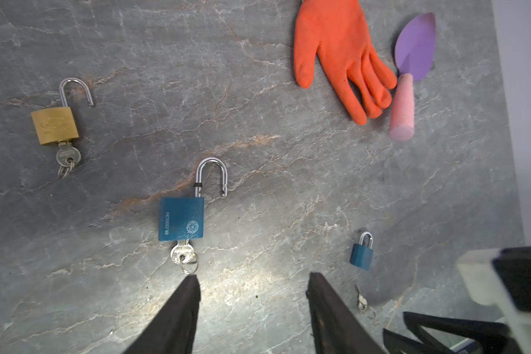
To decrease the gap between the large blue padlock at (181, 219) and the brass padlock at (55, 125) by moving only the large blue padlock at (181, 219), do I sweep it right or left in the image?
left
If you extend the line from the brass padlock at (55, 125) through the large blue padlock at (181, 219) beyond the large blue padlock at (181, 219), does it keep heading left or right horizontally?
right
Moving your eyes downward from the top of the picture, which do you hit first: the brass padlock at (55, 125) or the large blue padlock at (181, 219)?
the brass padlock
